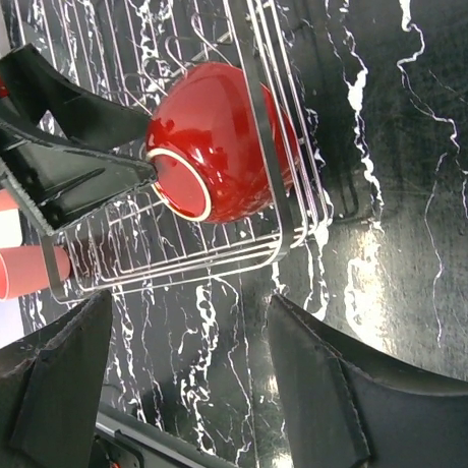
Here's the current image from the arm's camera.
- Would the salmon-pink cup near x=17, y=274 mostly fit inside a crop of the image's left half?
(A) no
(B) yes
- (B) yes
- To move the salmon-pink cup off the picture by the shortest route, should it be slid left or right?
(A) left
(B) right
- (A) left
